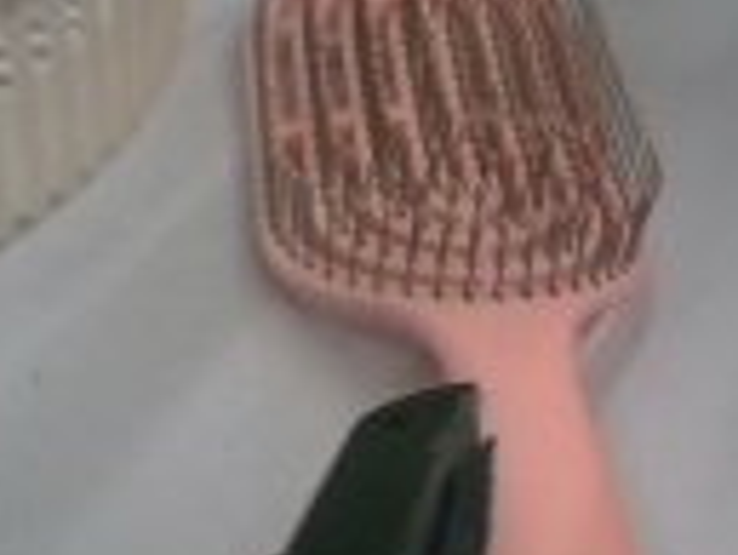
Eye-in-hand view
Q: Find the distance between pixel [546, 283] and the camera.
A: approx. 21 centimeters
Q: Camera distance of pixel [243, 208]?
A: approx. 25 centimeters
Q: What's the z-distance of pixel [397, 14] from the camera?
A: approx. 27 centimeters
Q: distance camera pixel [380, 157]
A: approx. 24 centimeters
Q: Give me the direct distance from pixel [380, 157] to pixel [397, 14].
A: approx. 4 centimeters
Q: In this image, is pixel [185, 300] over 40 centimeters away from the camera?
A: nope
